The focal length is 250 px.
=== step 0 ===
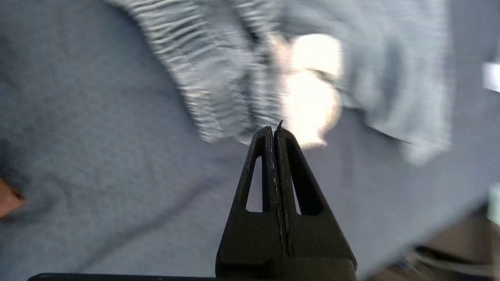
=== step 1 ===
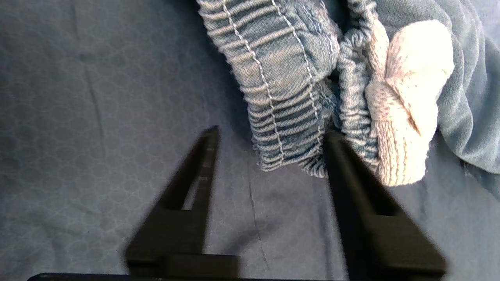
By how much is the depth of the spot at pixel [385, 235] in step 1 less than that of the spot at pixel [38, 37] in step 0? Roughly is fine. 88mm
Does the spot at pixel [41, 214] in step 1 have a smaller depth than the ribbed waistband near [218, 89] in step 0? Yes
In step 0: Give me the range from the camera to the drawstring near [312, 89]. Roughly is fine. 213mm
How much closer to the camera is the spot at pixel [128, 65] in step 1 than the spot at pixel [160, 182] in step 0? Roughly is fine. 78mm
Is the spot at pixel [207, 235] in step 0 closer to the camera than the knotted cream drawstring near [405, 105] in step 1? No
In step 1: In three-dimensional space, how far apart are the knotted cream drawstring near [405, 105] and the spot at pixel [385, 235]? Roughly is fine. 73mm
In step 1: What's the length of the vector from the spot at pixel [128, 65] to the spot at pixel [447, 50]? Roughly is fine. 154mm
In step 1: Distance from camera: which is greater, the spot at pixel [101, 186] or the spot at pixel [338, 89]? The spot at pixel [338, 89]
